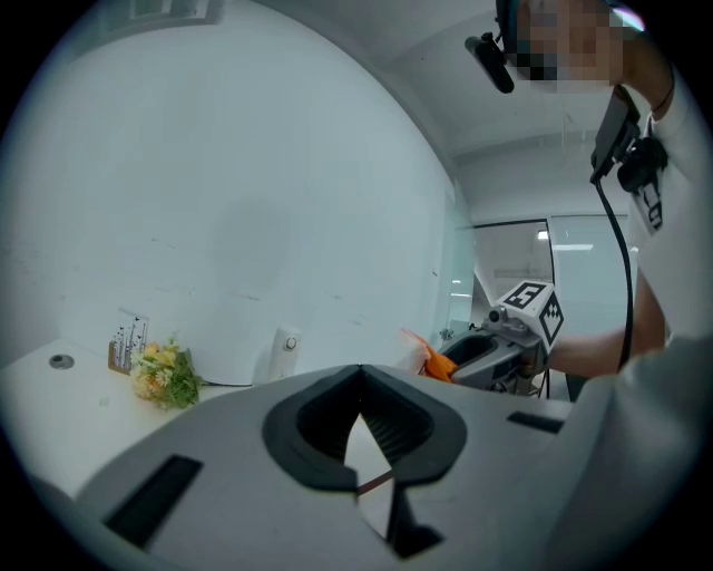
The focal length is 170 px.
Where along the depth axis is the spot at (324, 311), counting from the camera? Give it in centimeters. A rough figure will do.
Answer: approx. 53 cm
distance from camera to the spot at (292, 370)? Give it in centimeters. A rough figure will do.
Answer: approx. 35 cm
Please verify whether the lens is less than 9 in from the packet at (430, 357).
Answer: yes
